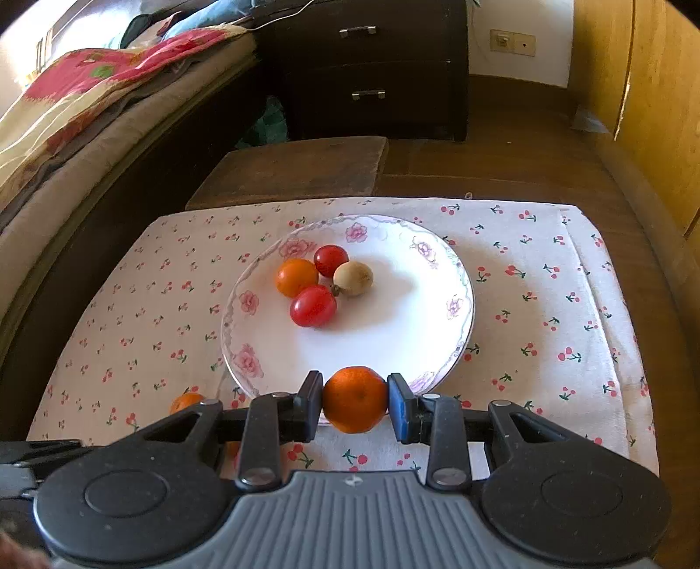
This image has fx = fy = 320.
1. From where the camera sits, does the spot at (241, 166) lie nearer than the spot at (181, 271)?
No
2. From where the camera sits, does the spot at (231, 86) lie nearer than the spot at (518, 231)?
No
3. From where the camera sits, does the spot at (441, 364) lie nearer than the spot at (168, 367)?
Yes
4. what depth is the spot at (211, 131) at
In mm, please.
590
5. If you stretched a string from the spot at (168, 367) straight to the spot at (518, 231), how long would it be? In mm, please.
353
